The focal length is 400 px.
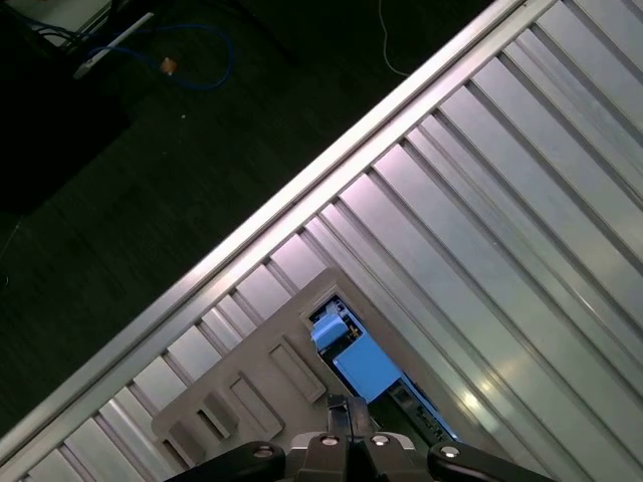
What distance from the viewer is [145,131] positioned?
3.881 ft

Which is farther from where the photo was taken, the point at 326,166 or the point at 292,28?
the point at 292,28

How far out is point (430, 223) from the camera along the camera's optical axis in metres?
0.347

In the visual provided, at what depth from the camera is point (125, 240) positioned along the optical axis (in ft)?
3.805

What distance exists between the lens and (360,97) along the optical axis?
1187 millimetres

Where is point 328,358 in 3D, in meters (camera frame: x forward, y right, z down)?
(0.189, 0.003, 0.054)

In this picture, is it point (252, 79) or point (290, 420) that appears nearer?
point (290, 420)

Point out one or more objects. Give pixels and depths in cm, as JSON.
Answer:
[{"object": "disk", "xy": [364, 366], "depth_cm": 18.6}]

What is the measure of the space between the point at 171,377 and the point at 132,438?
0.204 ft

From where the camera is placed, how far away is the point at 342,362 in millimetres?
186

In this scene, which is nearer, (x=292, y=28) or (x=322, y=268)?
(x=322, y=268)

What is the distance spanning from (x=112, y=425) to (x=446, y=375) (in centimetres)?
29.1

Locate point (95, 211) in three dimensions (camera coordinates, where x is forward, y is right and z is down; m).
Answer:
(1.166, -0.668, -0.103)

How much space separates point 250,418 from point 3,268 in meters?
1.219

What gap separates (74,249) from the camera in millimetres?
1161

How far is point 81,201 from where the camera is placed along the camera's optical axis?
1168 millimetres

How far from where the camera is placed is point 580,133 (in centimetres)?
34.8

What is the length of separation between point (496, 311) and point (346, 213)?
0.512ft
